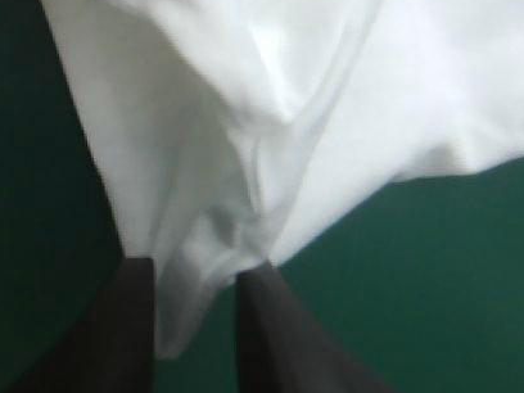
- Is the T-shirt at (302,39) sitting left or right of the fingertips?
- Right, that's it.
- i need the depth for the T-shirt at (302,39)
- Roughly 0.095 meters.
- Measure how far the T-shirt at (302,39) sits above or below the gripper's centerline in the wrist view.
- Should be 0.052 meters up.
